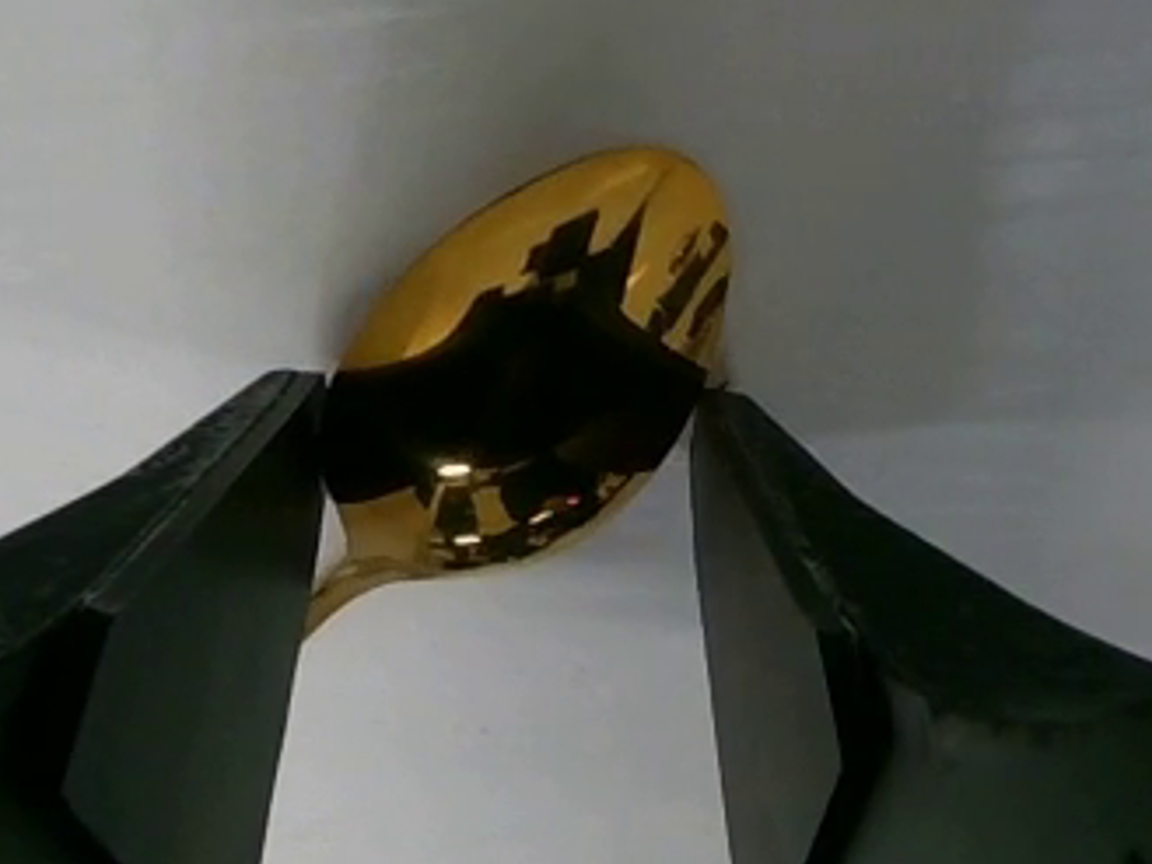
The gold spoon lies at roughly 13.4 cm from the camera.
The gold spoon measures 4.4 cm across.
